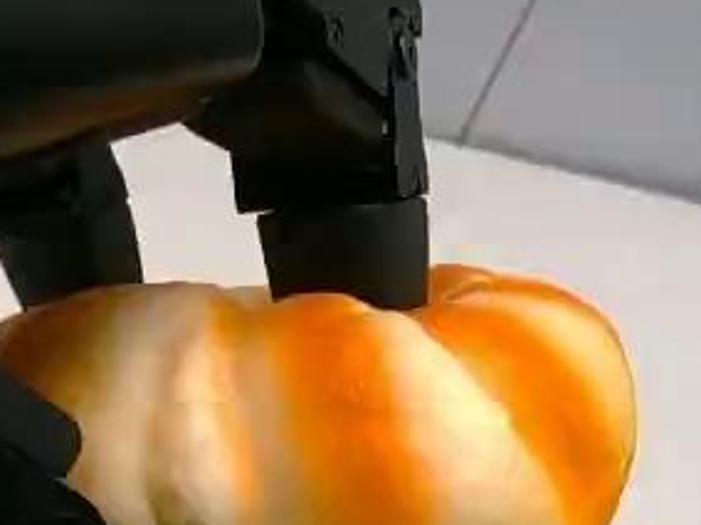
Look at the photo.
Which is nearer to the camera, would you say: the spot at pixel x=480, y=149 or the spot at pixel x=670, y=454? The spot at pixel x=670, y=454
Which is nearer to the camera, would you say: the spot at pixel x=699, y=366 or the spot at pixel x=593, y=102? The spot at pixel x=699, y=366
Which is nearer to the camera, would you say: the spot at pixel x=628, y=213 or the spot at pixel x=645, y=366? The spot at pixel x=645, y=366
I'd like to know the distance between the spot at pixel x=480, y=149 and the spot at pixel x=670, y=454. ~18.2 centimetres
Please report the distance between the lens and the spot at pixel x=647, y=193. ~48.3 centimetres
